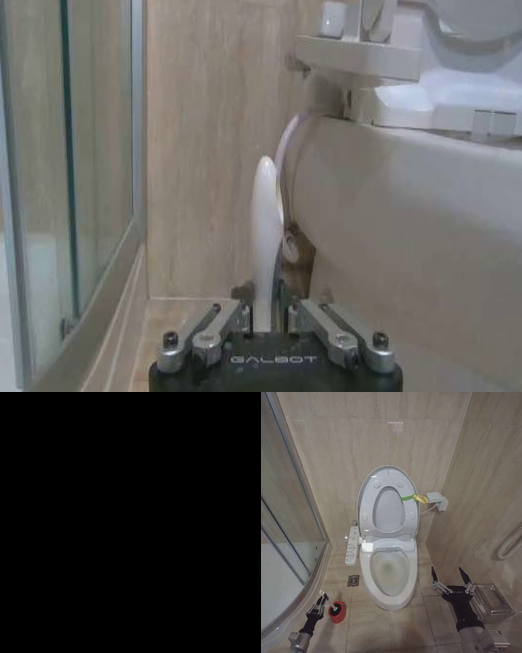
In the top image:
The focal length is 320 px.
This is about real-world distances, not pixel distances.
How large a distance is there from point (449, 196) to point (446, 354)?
138 mm

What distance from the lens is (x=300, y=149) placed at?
64.0cm

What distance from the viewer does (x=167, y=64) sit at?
775mm

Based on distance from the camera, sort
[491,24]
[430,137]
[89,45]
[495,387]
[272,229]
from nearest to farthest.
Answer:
[272,229], [495,387], [430,137], [89,45], [491,24]

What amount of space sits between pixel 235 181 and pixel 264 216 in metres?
0.67

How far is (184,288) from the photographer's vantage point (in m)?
0.87

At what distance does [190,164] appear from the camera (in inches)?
32.23

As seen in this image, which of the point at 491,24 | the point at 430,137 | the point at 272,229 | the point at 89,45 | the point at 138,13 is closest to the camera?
the point at 272,229

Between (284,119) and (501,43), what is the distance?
463 millimetres

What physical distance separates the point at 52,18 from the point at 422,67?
0.54 metres

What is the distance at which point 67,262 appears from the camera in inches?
15.05

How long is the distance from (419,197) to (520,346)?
5.51 inches

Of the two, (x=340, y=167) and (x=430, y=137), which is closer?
(x=430, y=137)

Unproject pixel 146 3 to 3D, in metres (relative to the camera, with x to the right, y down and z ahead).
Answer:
(-0.276, -0.349, 0.749)

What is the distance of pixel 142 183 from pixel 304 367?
74.2 cm

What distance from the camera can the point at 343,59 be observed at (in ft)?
1.29

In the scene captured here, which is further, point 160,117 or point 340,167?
point 160,117

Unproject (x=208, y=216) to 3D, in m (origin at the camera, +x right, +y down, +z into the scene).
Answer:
(-0.144, 0.041, 0.855)

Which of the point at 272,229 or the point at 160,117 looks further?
the point at 160,117

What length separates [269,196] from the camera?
0.627 feet

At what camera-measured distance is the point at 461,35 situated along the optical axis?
526 mm

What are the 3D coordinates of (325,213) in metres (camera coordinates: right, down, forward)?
(0.109, 0.022, 0.539)

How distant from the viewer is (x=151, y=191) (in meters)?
0.81
